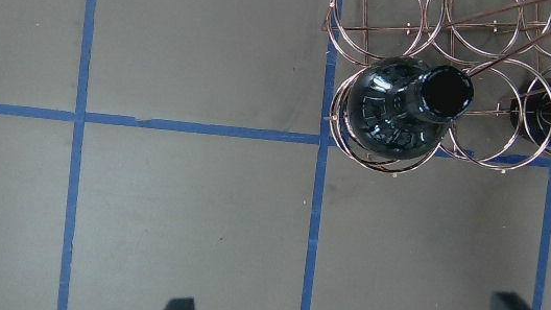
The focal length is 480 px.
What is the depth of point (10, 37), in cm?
47.4
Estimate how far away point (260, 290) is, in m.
0.49
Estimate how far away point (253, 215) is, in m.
0.48
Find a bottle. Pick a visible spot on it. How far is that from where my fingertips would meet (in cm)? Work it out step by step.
Where the fingertips would meet: at (340, 305), depth: about 16.0 cm
Bottle: at (425, 106), depth: about 23.1 cm
Forward = object depth - fingertip depth = 23.1 - 16.0 = 7.1 cm
Right of the fingertips: about 4.5 cm
Down from the fingertips: about -6.8 cm
Total distance = sqrt(forward^2 + right^2 + down^2) = sqrt(7.1^2 + 4.5^2 + (-6.8)^2) = 10.8 cm
